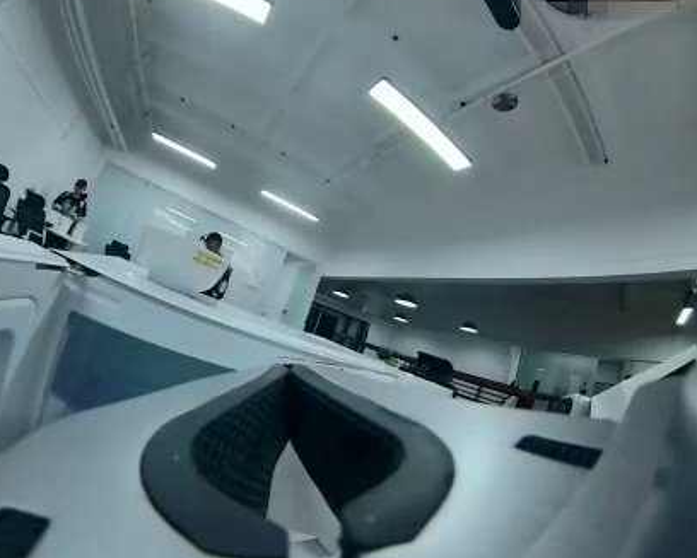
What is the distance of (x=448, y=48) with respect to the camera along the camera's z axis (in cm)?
189.7

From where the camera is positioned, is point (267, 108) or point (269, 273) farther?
point (269, 273)

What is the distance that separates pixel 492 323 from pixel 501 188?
2752 millimetres

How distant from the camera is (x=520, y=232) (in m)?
2.978

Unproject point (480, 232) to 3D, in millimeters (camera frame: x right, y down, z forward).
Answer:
(1798, -577, 3396)

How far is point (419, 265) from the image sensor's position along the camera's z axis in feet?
13.402

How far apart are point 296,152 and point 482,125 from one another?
3.059m

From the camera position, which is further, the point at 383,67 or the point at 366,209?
the point at 366,209

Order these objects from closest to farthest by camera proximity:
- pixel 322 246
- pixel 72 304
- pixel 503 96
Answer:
pixel 72 304 → pixel 503 96 → pixel 322 246

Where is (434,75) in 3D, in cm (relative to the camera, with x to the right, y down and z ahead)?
(101.6, -206.9, 224.6)

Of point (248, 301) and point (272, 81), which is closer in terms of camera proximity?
point (272, 81)

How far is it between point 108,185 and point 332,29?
4795 millimetres

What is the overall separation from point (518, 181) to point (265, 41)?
3600mm

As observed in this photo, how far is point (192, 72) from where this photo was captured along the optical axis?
2.664m

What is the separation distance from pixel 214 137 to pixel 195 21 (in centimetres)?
251.7

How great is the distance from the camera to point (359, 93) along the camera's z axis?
2.716 metres

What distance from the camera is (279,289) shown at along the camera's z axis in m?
5.599

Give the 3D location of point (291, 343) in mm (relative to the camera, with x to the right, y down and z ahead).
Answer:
(-50, 60, 231)

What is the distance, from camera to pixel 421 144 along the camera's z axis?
10.641 feet

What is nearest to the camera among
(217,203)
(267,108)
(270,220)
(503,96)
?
(503,96)

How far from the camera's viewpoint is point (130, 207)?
3681 millimetres

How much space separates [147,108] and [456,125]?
16.941ft

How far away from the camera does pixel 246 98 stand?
3.133 metres
